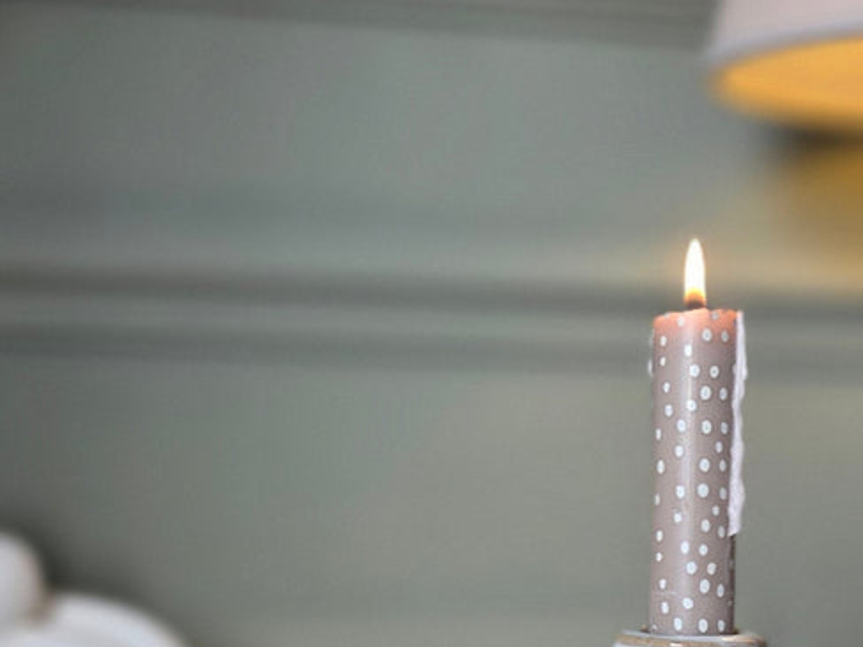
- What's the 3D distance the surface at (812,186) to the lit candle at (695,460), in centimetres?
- ~48.3 cm.
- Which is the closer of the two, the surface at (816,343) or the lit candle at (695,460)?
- The lit candle at (695,460).
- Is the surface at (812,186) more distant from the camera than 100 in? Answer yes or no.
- No.
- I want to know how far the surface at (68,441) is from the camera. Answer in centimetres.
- ~102.6 cm.
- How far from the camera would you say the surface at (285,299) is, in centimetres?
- ~104.4 cm.
